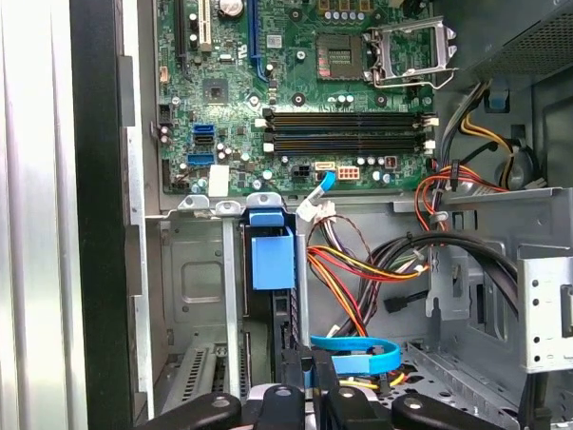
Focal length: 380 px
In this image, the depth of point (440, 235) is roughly 290 mm.
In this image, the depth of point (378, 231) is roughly 352 mm.
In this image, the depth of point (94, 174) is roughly 162 mm.
